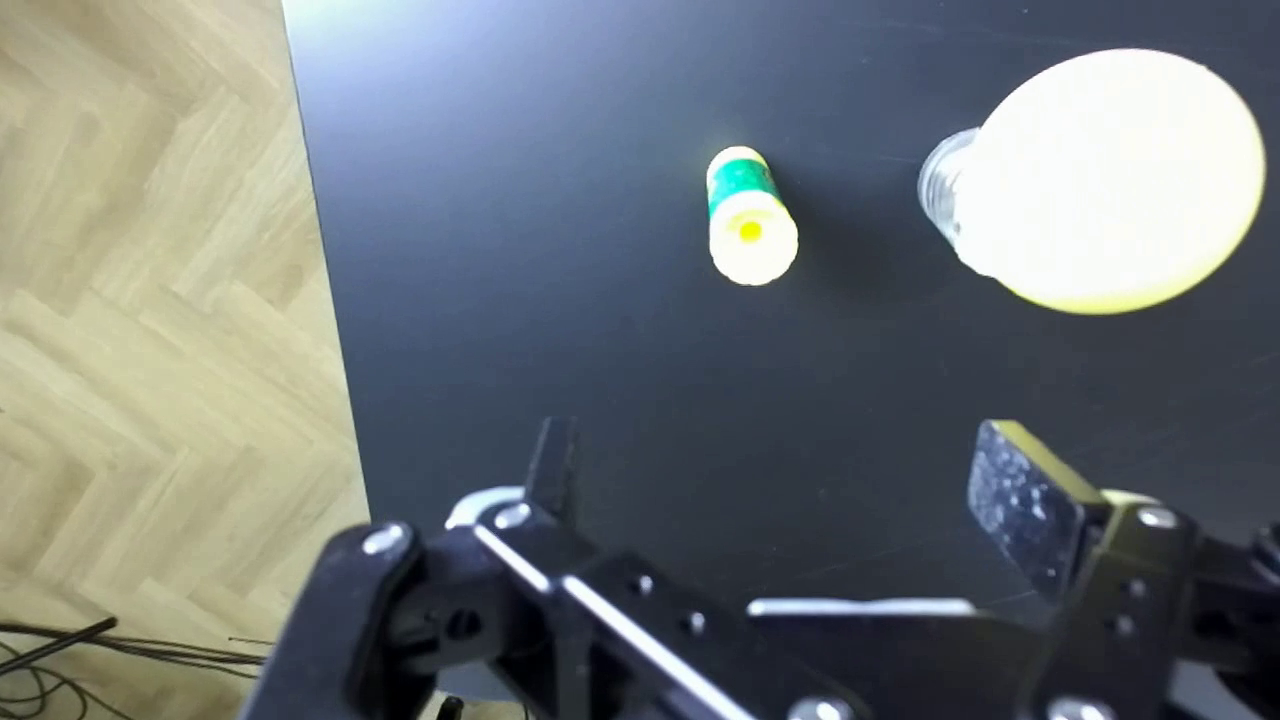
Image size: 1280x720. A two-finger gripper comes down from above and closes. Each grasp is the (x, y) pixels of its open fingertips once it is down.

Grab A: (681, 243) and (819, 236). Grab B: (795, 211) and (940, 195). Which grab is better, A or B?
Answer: A

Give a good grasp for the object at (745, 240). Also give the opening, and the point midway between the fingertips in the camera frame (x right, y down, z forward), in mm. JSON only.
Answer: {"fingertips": [[685, 238], [814, 202]], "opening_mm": 52, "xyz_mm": [42, -56, 289]}

